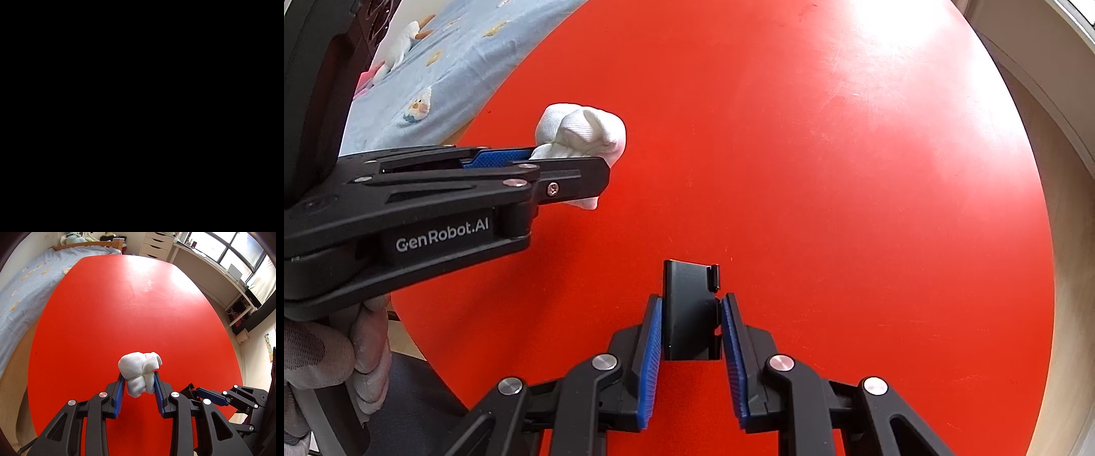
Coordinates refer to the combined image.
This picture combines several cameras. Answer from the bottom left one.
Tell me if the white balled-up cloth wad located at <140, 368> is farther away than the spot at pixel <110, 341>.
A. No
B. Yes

A

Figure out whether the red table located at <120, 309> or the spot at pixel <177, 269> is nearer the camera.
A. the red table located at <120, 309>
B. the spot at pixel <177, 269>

A

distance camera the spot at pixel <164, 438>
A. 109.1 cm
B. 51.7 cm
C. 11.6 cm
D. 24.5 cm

C

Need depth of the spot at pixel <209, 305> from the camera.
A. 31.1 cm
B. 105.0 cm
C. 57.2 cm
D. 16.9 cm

A

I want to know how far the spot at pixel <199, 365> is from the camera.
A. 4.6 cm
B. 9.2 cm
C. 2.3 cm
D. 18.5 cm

D

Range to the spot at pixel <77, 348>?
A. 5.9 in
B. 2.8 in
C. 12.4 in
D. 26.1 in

A

